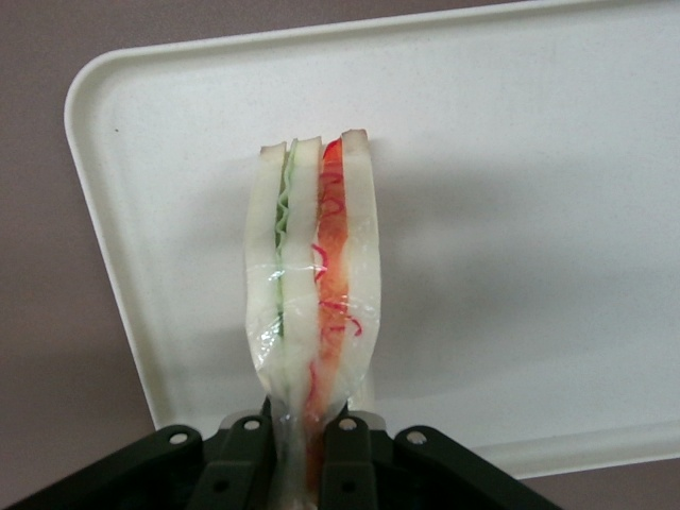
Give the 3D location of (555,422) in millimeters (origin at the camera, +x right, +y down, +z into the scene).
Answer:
(135, 103, 261)

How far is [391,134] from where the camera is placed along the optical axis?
0.674ft

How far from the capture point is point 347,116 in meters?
0.202

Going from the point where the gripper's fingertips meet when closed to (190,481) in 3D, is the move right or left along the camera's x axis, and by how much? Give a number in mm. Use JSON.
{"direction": "left", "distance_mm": 27}

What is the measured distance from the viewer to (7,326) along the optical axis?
22.7cm

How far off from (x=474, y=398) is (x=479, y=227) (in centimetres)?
10.8

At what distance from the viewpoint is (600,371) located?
0.252 metres

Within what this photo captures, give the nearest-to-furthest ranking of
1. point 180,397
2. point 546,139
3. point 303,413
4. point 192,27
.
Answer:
point 303,413 → point 192,27 → point 546,139 → point 180,397

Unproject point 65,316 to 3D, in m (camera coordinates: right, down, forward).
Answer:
(-0.154, 0.031, 0.227)

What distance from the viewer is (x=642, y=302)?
0.787 feet

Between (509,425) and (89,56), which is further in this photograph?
(509,425)

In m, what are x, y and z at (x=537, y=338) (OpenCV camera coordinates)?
(0.115, 0.046, 0.243)

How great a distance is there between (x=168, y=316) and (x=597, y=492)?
0.995ft

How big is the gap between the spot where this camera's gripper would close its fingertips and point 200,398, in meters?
0.111

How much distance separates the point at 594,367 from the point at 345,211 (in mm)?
200

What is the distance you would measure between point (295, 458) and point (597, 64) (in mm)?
222

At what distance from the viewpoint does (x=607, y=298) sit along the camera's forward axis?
0.238 m

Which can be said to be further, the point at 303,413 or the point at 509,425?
the point at 509,425

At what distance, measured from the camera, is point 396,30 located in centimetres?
18.8

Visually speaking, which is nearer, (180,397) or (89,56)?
(89,56)

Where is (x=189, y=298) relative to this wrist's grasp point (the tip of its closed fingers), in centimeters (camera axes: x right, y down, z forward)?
(-7.2, -3.2, 6.1)

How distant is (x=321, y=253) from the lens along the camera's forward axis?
5.72 inches

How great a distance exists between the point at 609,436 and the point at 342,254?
241mm

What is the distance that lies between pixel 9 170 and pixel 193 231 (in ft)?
0.307

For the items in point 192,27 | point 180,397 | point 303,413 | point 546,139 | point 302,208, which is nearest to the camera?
point 303,413

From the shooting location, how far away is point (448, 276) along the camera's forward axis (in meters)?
0.229

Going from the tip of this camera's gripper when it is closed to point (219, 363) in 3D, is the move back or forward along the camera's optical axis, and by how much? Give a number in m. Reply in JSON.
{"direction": "forward", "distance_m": 0.074}
